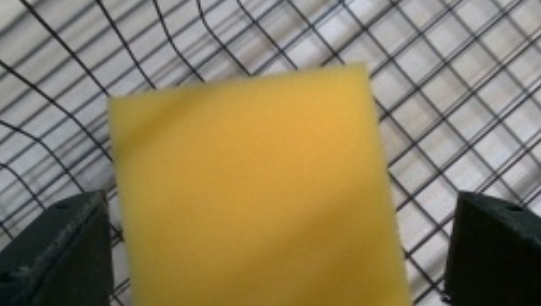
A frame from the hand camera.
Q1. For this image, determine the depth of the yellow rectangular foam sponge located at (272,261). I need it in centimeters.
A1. 11.0

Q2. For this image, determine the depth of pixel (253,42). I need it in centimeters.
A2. 16.0

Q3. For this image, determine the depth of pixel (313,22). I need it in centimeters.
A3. 16.1

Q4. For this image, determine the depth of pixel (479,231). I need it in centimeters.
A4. 8.8

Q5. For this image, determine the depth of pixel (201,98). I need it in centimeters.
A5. 11.8

